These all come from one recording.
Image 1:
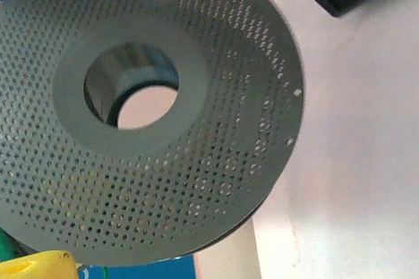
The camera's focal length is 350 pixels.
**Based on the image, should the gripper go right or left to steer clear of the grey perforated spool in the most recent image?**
Right.

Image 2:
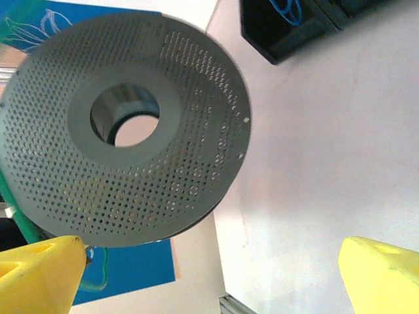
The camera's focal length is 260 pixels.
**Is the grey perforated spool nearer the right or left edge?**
Left.

